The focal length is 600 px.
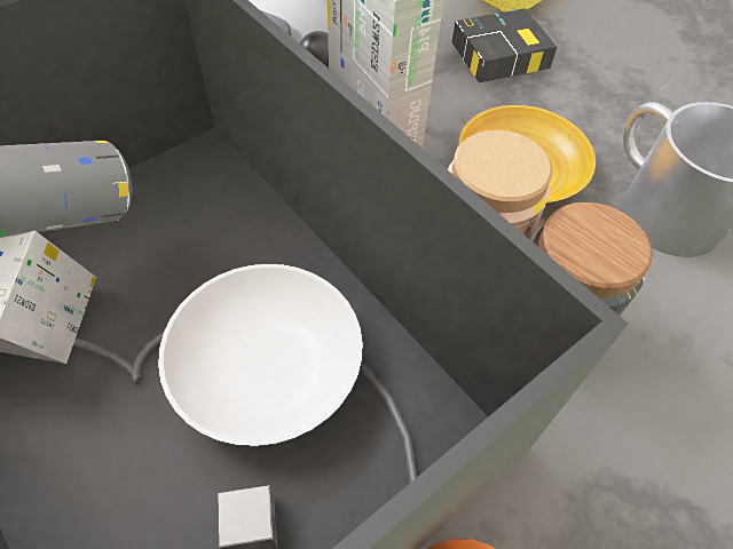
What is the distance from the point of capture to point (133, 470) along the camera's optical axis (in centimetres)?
38.7

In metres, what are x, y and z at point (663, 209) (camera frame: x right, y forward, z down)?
(0.233, 0.474, -0.051)

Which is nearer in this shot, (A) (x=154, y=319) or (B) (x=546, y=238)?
(B) (x=546, y=238)

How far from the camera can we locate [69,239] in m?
0.488

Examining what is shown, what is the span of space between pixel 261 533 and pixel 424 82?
1.066ft

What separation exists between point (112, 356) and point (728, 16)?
746mm

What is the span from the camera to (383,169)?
35.2 centimetres

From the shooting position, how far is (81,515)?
371mm

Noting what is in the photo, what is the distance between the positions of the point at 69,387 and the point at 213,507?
0.136 metres

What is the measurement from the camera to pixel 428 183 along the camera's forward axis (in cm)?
32.0

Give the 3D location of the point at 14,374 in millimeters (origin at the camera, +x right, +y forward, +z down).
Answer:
(-246, 422, 70)

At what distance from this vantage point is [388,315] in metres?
0.457

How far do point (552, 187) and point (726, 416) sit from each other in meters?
0.226

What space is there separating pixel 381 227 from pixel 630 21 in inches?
19.14

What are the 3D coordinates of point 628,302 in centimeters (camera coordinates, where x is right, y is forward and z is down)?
(16.6, 38.3, 1.8)

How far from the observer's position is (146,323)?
0.448 metres

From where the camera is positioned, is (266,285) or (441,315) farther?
(266,285)

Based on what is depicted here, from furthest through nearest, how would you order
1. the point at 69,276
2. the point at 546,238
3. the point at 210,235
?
the point at 210,235 → the point at 69,276 → the point at 546,238

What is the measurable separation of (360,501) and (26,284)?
9.61 inches

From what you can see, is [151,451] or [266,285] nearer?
[151,451]

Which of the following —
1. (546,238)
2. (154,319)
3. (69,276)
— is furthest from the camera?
(154,319)

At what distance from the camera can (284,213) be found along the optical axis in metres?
0.510

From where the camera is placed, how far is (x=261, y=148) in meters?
0.495
